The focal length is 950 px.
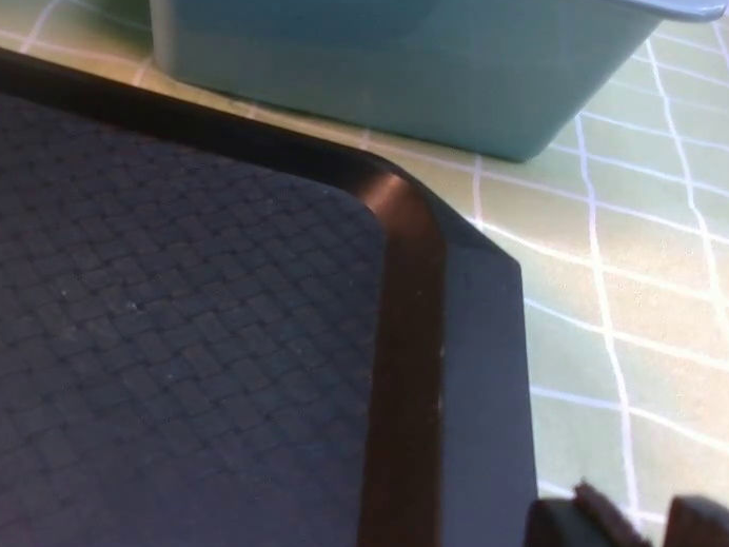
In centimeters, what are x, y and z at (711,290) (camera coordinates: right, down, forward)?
(14.1, 0.7, 40.9)

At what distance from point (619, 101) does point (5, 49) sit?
30.7 cm

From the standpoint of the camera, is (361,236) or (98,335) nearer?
(98,335)

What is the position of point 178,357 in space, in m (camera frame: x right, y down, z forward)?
(-0.058, 0.026, 0.293)

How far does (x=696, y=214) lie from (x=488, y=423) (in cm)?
21.6

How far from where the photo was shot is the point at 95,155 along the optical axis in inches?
13.91

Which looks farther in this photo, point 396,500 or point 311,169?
point 311,169

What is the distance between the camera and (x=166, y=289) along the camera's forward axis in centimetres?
31.3

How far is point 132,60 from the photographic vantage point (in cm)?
41.2

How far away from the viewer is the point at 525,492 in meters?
0.264

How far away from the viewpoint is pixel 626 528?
10.1 cm

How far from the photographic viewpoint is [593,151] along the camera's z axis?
1.531 feet

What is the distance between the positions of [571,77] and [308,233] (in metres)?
0.126

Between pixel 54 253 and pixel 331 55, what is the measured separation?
0.144 metres

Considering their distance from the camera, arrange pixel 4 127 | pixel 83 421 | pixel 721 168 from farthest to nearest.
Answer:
pixel 721 168
pixel 4 127
pixel 83 421

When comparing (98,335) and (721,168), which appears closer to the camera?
(98,335)

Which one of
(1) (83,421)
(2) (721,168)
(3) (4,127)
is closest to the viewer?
(1) (83,421)

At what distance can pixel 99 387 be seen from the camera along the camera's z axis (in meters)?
0.276

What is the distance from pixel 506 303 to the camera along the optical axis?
32.1 cm

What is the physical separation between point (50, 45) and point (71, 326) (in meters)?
0.167

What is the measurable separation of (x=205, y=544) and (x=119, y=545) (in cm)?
2.3

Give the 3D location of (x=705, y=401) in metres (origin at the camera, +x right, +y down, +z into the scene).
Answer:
(0.121, 0.046, 0.355)

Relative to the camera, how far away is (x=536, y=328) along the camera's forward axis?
358 mm
